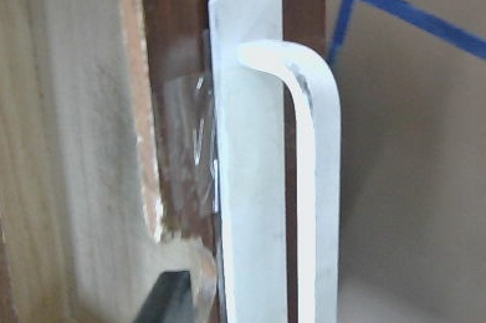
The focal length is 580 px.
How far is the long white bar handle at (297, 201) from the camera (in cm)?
18.2
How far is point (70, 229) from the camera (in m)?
0.388
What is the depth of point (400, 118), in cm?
34.0
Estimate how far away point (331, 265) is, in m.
0.189
